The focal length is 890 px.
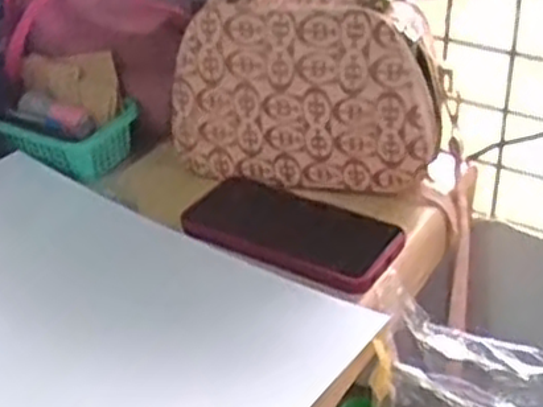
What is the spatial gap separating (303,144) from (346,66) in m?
0.081

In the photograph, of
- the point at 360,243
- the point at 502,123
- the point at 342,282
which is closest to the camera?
the point at 342,282

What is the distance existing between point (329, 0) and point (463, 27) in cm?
13.2

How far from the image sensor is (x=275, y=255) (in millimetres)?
671

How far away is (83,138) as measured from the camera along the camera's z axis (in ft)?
2.578

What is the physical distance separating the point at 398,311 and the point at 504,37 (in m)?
0.256

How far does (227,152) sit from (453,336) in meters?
0.244

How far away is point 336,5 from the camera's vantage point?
0.707m

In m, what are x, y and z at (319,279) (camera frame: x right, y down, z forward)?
(0.035, 0.056, 0.654)

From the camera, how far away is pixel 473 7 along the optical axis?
29.77 inches

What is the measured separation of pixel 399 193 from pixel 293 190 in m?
0.089

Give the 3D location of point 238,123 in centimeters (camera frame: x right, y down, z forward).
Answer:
(-2.8, -6.7, 74.5)

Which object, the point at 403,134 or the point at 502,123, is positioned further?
the point at 502,123

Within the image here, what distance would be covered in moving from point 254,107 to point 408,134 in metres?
0.128

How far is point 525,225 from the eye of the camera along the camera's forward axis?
856 mm

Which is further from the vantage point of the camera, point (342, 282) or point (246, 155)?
point (246, 155)

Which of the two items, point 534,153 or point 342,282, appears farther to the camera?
point 534,153

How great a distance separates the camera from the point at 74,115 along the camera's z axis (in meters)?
0.795

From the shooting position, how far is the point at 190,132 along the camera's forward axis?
0.774 metres

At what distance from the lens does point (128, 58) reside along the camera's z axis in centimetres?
80.6

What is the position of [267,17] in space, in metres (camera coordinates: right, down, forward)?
(-0.003, -0.145, 0.694)

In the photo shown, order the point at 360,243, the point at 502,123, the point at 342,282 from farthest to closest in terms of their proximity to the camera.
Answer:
the point at 502,123 → the point at 360,243 → the point at 342,282

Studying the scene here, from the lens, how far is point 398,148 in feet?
2.317
